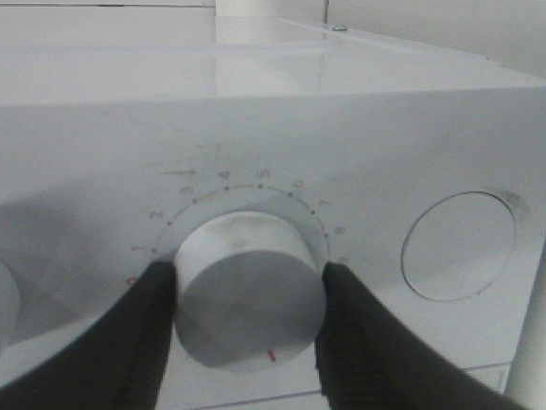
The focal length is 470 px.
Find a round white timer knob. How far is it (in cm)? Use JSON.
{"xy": [250, 313], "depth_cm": 10.8}
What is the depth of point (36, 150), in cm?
10.4
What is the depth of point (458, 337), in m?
0.148
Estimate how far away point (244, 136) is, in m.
0.111
